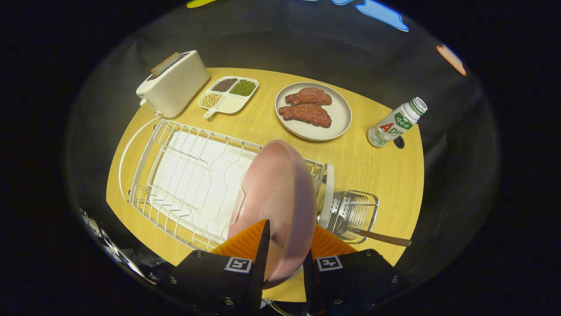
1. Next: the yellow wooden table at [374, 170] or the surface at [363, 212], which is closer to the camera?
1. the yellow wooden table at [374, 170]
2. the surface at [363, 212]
2.
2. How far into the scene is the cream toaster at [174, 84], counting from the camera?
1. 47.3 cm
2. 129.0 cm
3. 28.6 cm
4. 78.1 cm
3.
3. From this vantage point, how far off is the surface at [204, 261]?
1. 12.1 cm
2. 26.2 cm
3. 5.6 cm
3.
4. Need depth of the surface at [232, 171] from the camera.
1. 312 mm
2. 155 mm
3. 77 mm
1.
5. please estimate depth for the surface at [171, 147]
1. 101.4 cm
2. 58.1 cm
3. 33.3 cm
3.
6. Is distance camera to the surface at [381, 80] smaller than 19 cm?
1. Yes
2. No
2.
